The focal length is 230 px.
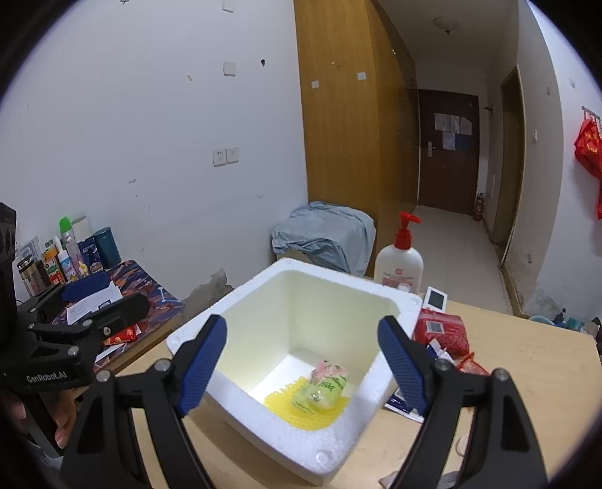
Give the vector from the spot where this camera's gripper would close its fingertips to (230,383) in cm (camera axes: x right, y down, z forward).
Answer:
(-5.0, 5.2, 0.8)

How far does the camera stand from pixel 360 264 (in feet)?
5.027

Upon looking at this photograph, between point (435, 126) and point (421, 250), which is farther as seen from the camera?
point (435, 126)

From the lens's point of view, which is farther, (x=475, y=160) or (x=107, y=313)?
(x=475, y=160)

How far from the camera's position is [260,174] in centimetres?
134.5

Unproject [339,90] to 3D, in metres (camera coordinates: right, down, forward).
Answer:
(0.266, -1.148, 1.283)

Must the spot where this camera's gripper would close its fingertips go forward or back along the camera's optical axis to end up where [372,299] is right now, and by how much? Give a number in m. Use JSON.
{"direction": "forward", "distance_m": 0.089}

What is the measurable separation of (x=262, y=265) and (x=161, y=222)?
0.778 metres

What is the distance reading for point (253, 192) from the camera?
133.4cm

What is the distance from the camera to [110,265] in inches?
25.97

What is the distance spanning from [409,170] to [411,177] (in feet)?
0.876

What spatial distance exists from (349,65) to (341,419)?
69.53 inches

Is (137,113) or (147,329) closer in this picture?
(147,329)

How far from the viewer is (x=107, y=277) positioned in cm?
17.3

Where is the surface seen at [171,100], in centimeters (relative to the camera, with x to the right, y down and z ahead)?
(-59.3, -70.8, 74.7)

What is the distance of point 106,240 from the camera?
25.04 inches

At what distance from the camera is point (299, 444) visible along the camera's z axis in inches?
3.81

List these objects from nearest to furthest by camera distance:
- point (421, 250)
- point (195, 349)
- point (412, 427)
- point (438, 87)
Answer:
1. point (195, 349)
2. point (412, 427)
3. point (421, 250)
4. point (438, 87)

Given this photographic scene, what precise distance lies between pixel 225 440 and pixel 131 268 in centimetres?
68.8

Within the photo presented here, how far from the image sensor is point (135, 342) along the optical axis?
0.358 meters

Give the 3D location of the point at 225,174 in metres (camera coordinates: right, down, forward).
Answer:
(-0.406, -0.437, 1.140)

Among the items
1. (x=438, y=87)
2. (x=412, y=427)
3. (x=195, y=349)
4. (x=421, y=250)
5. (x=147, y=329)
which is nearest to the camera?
(x=195, y=349)

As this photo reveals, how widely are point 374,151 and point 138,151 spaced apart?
53.94 inches

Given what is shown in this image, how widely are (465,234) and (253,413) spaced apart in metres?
3.233

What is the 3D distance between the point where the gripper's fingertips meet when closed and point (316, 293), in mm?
132

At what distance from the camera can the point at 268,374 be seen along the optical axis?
0.956ft

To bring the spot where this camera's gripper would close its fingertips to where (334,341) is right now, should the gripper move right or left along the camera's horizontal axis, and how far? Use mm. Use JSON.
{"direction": "right", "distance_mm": 40}
